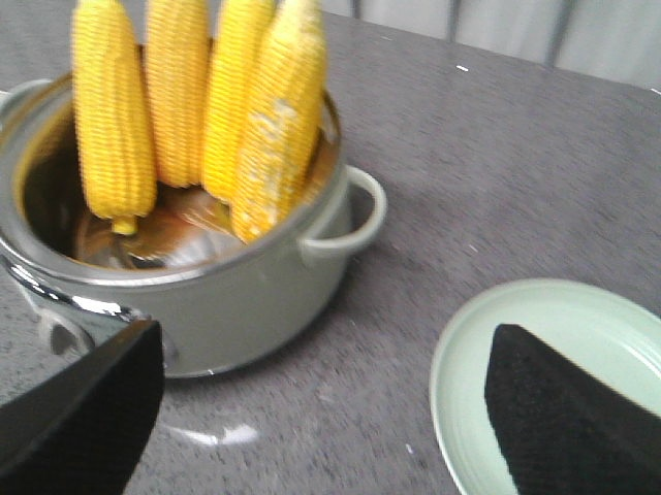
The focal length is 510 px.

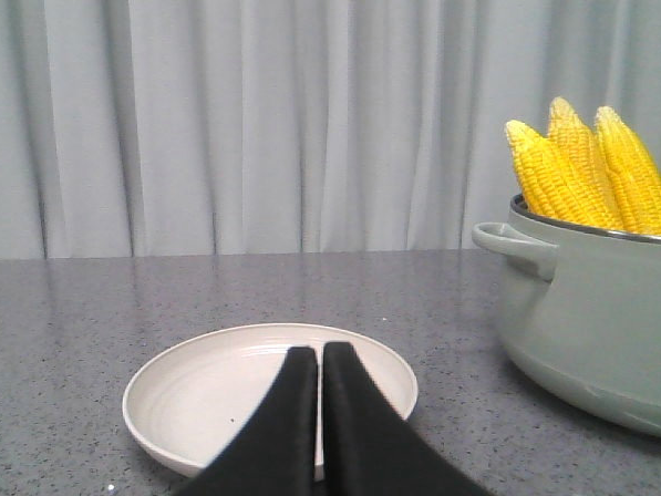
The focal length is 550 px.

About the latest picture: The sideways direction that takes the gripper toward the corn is right.
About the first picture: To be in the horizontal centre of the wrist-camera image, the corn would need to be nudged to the right.
